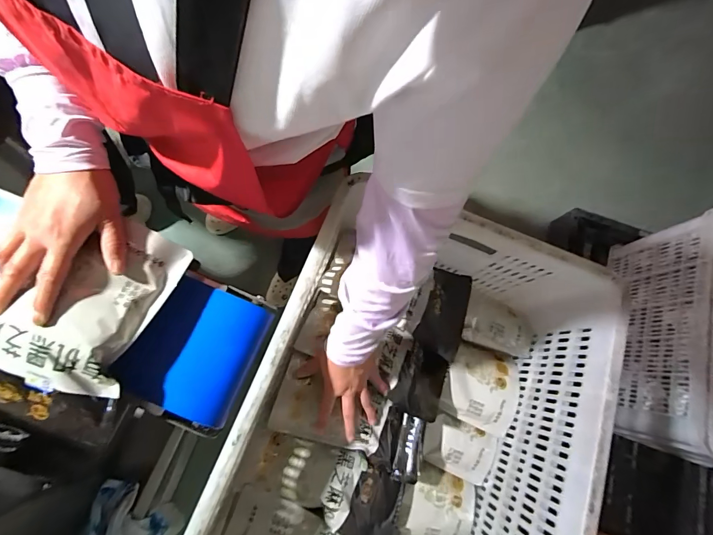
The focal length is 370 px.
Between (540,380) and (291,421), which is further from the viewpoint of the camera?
(540,380)

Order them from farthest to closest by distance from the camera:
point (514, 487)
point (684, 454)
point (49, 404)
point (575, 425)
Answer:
point (684, 454), point (514, 487), point (575, 425), point (49, 404)

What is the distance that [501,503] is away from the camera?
59.5cm

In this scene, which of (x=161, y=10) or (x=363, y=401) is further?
(x=363, y=401)

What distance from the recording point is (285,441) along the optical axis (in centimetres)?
56.1

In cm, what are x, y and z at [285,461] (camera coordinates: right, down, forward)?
(-10.5, 28.3, 55.0)

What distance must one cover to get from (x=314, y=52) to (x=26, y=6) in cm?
14.7

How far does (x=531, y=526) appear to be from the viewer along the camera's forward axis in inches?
20.27

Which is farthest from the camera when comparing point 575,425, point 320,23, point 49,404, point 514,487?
point 514,487

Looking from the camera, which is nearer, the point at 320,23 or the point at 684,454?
the point at 320,23

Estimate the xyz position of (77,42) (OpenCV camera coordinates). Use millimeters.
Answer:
(-145, -117, 184)

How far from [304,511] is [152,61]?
0.598 meters

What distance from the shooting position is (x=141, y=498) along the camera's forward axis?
0.468 meters

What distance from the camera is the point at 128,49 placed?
0.618 feet

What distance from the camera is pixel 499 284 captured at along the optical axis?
26.87 inches

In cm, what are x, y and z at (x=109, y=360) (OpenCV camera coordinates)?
(-23.7, 8.9, 34.9)

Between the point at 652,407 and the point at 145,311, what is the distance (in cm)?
114.1

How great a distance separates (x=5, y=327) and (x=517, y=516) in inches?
25.97

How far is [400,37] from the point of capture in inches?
6.04

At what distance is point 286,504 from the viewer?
1.813 feet

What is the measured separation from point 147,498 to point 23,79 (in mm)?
486

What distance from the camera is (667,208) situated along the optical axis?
168.2 cm

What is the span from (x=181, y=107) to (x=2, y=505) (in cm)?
51.1
